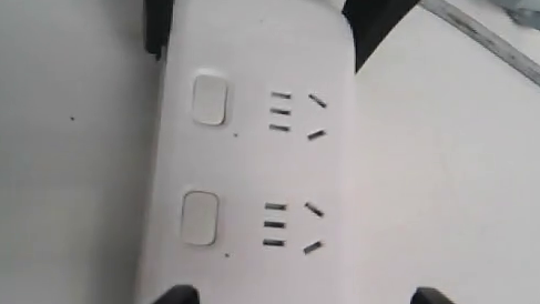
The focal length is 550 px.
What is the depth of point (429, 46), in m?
0.26
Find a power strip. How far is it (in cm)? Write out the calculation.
Position in the image: (244, 219)
Edge pixels: (146, 232), (340, 236)
Size in pixels = √((340 − 146)² + (236 − 232)²) = 194 px
True size ≈ 6.6 cm
Depth = focal length × true size / size in pixels = 550 × 6.6 / 194 = 18.7 cm
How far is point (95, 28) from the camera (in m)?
0.21
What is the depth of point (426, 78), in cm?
25.7
